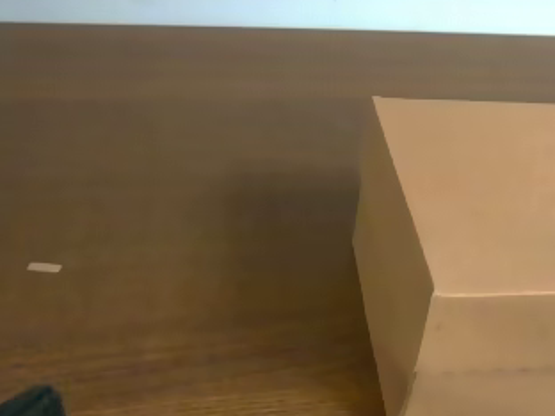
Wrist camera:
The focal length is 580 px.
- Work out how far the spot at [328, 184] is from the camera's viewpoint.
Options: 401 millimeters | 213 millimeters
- 401 millimeters
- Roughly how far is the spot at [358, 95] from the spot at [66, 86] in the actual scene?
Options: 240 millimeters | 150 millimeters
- 240 millimeters
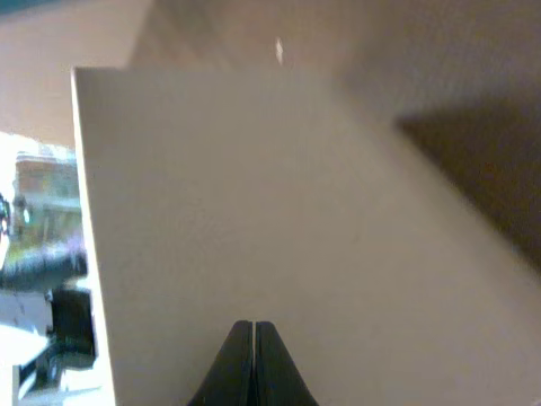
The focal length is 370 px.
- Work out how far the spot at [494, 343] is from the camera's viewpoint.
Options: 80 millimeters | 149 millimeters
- 149 millimeters
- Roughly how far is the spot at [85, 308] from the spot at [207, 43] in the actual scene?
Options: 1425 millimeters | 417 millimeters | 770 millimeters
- 417 millimeters
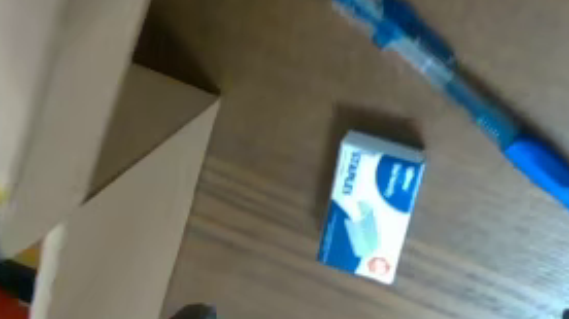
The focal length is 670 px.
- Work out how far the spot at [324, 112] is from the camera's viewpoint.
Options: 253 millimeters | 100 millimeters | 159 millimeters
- 253 millimeters
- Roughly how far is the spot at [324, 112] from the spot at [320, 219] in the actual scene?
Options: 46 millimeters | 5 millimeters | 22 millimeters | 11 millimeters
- 46 millimeters
